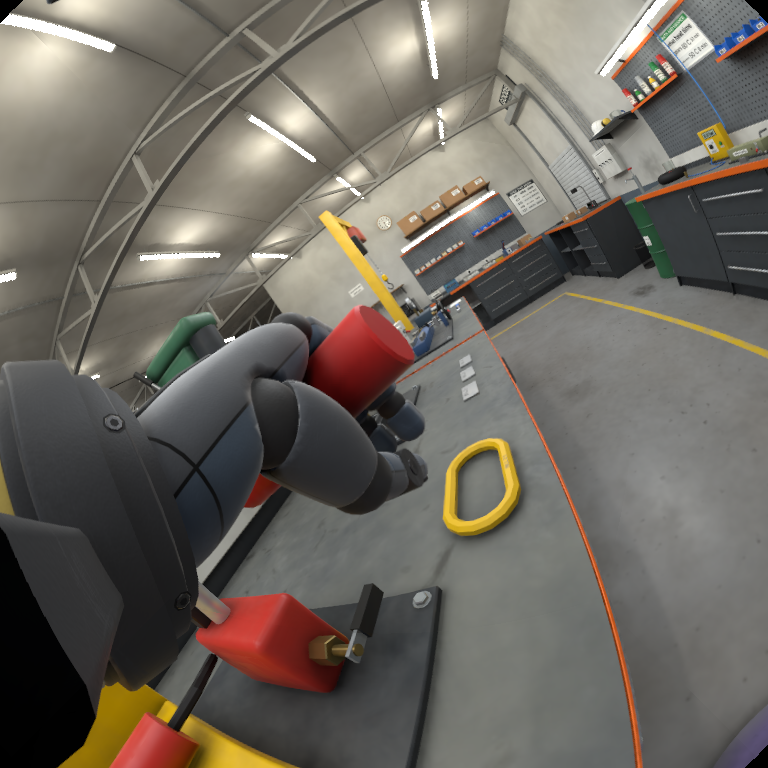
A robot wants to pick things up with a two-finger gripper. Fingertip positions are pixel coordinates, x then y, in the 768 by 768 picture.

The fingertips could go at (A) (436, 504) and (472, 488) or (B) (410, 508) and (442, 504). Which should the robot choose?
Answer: A

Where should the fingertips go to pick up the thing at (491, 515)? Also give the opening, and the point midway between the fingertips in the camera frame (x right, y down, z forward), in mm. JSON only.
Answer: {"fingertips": [[497, 477], [524, 464]], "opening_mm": 38, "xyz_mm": [162, 112, 373]}

